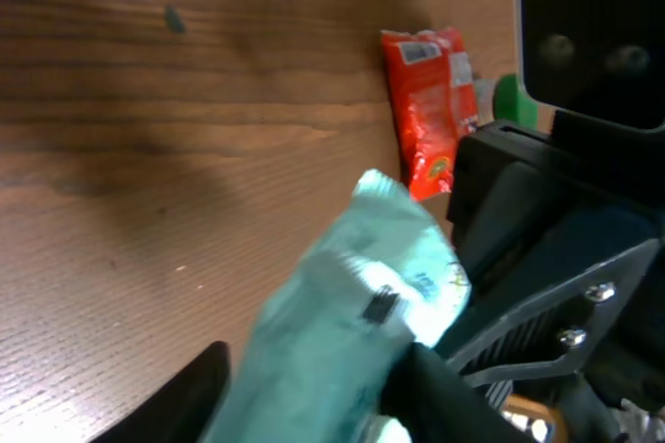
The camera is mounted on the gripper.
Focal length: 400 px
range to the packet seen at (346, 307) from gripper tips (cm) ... 2.4
